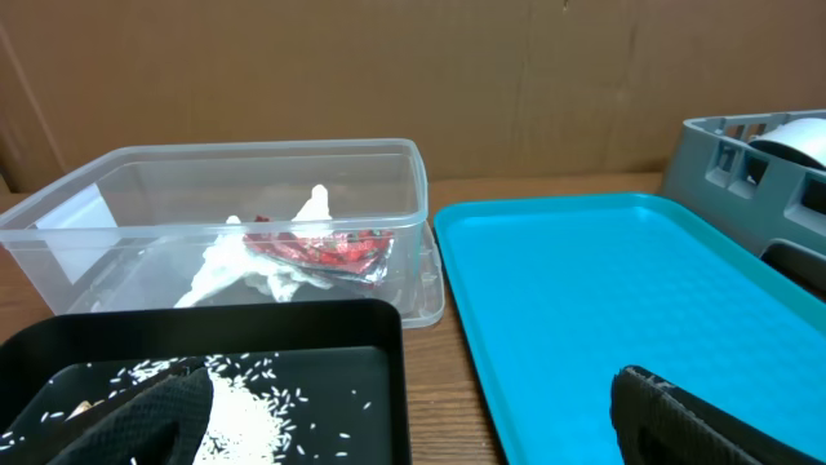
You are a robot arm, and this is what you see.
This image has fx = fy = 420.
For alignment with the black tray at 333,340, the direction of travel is left.
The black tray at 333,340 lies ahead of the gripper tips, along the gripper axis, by eighteen centimetres.
